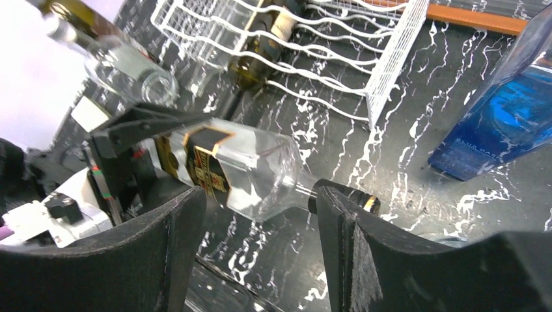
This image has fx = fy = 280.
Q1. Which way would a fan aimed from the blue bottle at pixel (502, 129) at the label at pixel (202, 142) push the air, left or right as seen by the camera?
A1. left

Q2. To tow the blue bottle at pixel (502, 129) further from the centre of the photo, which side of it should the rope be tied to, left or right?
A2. right

